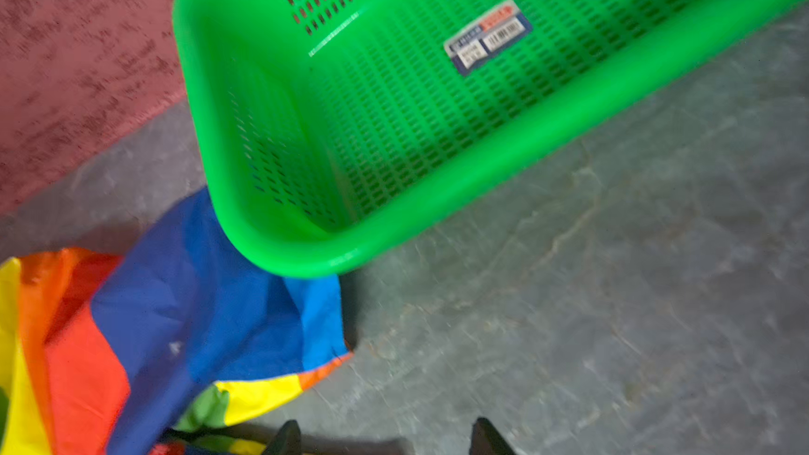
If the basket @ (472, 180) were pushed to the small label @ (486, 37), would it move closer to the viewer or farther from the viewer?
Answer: farther
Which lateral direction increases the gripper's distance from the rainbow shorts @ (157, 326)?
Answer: right
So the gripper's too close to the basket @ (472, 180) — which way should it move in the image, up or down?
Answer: down
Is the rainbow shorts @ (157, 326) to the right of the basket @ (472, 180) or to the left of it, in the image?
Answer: left
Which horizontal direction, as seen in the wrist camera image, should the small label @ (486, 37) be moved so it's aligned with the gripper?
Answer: left
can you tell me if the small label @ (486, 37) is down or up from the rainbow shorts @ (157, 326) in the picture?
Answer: up
